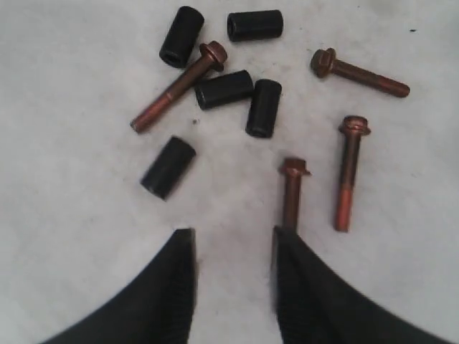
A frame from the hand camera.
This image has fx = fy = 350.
the sleeve at (168, 167) grip opening	0.018 m
longest extent of the sleeve at (168, 167)	0.034 m
3D distance between the bolt at (293, 192) and the sleeve at (168, 167)	0.077 m
